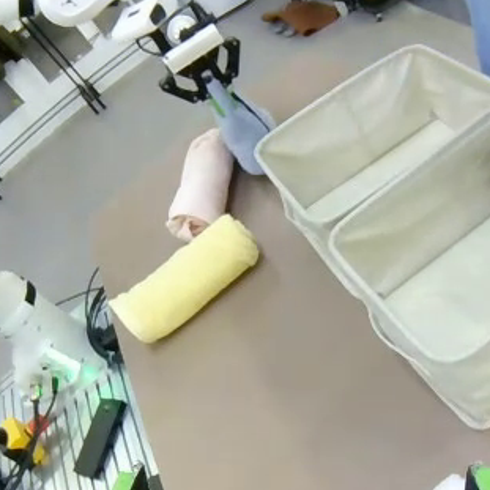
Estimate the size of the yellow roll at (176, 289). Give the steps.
Real size ≈ 21.6 cm
Endpoints: (128, 327), (250, 233)
Apparent size = √((250 − 128)² + (327 − 233)²) = 154 px
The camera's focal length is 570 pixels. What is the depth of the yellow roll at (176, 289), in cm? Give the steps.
Depth = focal length × real size ÷ apparent size = 570 × 21.6 ÷ 154 = 79.9 cm
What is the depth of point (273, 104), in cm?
104.6
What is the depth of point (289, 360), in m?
0.703
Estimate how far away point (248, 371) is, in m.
0.725
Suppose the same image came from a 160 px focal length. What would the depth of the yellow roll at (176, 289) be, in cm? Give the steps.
Depth = focal length × real size ÷ apparent size = 160 × 21.6 ÷ 154 = 22.4 cm
